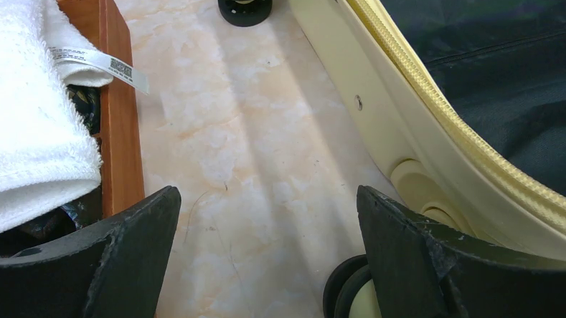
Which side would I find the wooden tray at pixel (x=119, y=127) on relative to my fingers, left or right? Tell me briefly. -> Left for the wooden tray at pixel (x=119, y=127).
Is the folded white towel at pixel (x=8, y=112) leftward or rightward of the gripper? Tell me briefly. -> Left, judging by the image.
